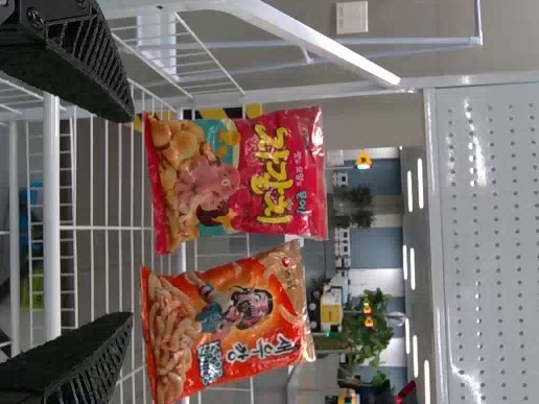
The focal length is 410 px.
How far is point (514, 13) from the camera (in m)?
1.447
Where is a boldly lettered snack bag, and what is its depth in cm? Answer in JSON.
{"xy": [232, 322], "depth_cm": 49.9}
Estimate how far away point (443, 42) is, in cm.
130.3
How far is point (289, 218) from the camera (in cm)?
52.0
